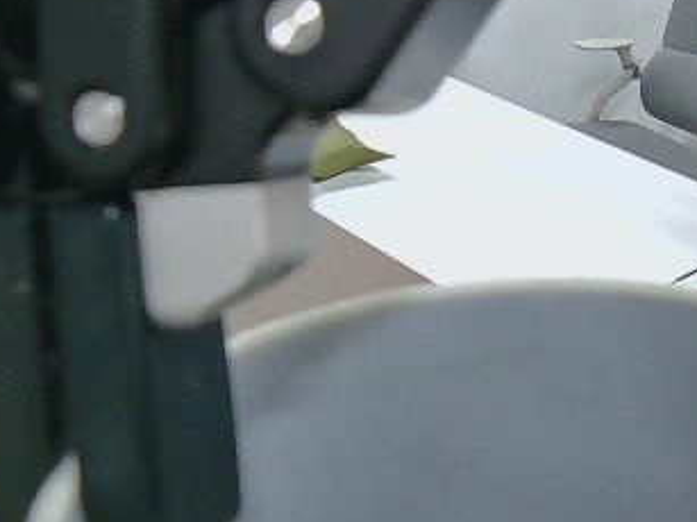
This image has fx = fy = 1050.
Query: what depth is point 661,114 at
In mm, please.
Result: Approximately 2532 mm.
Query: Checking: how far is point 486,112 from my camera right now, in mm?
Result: Approximately 1578 mm.
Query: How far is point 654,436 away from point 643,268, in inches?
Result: Approximately 41.6 in.
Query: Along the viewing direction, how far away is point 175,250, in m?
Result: Approximately 0.118 m.
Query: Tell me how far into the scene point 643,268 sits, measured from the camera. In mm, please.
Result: Approximately 1155 mm.
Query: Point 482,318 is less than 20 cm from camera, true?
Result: Yes.
